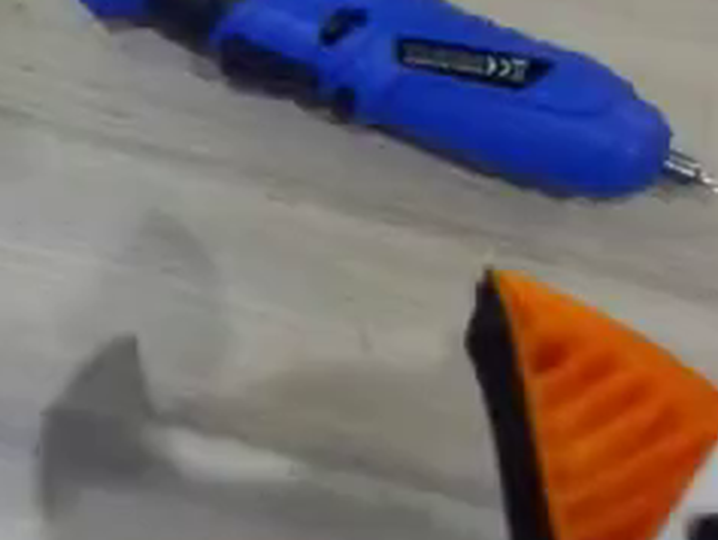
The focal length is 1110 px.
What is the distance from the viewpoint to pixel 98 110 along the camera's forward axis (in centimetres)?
39.5

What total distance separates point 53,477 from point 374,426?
0.377 feet

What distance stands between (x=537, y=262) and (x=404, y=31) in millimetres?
101

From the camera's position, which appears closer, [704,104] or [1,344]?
[1,344]

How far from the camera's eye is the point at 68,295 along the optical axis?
0.39 m

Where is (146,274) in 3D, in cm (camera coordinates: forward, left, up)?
(39.2, 7.6, -0.2)

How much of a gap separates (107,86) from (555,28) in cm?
16.7

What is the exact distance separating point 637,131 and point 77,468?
21.9 cm

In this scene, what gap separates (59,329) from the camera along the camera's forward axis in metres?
0.39

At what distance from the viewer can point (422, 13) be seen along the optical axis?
36.8 centimetres

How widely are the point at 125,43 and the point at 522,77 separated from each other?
0.467 feet

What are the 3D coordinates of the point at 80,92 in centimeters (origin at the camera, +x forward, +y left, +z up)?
(39.5, 10.2, 6.5)

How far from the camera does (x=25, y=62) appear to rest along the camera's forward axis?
393mm

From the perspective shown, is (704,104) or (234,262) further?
(704,104)

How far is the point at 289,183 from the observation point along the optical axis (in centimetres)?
40.3

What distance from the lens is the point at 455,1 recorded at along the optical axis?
16.51 inches

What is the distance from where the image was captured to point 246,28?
36.7 centimetres

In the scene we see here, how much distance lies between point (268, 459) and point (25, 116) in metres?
0.15

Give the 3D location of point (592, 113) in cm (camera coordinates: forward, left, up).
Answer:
(36.9, -7.3, 5.0)

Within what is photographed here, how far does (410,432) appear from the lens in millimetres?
401
